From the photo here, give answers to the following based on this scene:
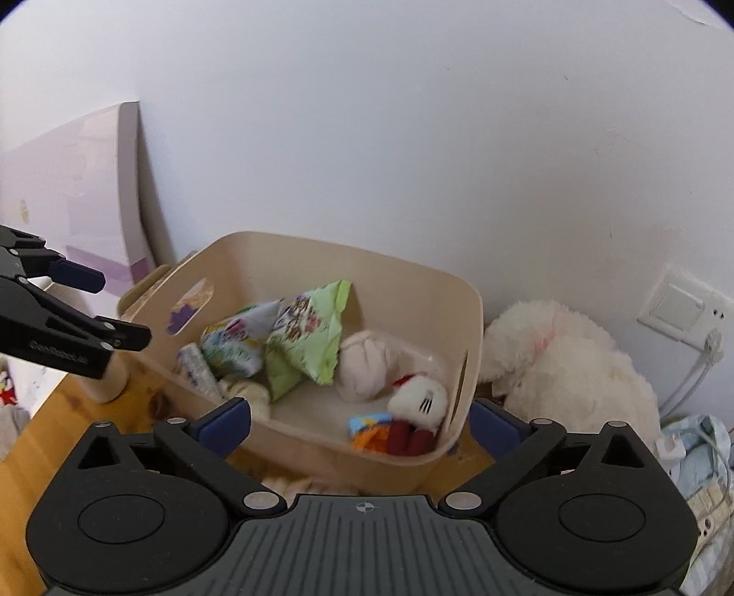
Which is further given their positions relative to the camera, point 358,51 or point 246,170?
point 246,170

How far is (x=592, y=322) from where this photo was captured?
1.113ft

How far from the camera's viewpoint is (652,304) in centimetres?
29.5

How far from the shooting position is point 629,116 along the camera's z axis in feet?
0.676

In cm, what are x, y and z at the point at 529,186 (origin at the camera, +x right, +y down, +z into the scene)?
(16.4, -13.2, 30.5)

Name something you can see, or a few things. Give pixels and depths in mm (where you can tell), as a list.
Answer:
- big fluffy white plush [564,367]: 248 mm
- wall socket [679,311]
- green snack bag [316,335]: 319 mm
- pale pink plush [367,367]: 323 mm

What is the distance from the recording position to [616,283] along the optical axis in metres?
0.310

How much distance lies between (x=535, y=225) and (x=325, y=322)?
9.55 inches

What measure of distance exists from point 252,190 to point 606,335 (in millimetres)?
490

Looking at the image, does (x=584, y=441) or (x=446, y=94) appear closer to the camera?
(x=584, y=441)

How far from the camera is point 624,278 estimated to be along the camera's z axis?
0.301 meters

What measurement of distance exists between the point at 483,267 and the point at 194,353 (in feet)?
1.081

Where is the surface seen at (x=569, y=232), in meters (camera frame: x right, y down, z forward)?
(0.212, -0.088, 0.310)

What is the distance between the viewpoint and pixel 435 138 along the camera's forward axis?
1.052 ft

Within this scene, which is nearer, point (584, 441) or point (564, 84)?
point (584, 441)

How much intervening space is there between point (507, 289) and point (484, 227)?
81 mm

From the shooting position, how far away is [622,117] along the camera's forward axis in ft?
0.693

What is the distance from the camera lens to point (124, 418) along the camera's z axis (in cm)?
29.7
